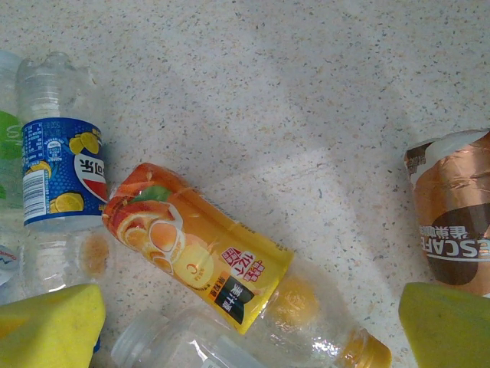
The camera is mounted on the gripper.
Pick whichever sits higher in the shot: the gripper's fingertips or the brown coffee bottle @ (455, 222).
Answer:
the brown coffee bottle @ (455, 222)
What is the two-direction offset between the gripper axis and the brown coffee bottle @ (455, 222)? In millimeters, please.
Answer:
right by 122 / down by 24
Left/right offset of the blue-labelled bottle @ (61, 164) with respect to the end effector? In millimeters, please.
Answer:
left by 137
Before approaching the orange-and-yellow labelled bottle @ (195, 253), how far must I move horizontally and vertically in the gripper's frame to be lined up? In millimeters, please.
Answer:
left by 33 / down by 47
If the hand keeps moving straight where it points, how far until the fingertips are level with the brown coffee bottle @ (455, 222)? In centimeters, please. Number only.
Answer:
8.0
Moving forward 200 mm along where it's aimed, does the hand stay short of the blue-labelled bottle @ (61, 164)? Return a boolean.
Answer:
false
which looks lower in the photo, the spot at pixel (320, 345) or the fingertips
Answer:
the spot at pixel (320, 345)
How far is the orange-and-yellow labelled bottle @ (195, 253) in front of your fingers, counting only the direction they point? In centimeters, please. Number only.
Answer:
8.0
